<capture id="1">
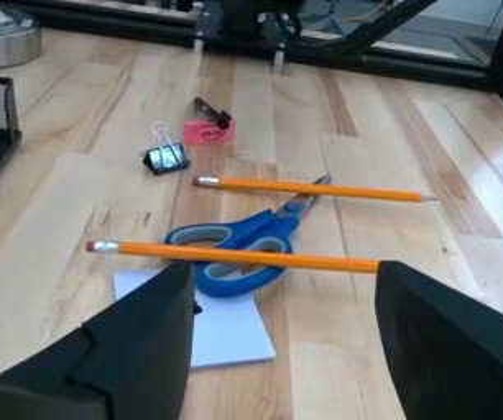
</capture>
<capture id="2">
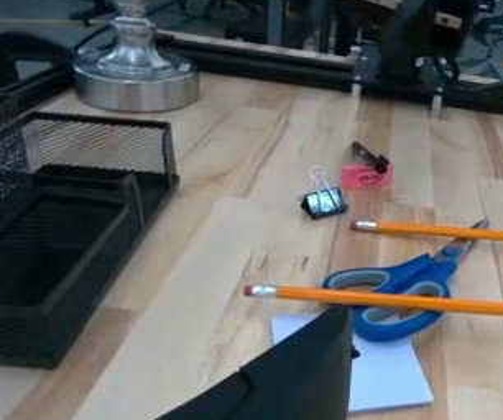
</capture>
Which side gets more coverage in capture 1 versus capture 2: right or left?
Right.
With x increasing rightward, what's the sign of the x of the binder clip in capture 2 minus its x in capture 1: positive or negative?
Positive.
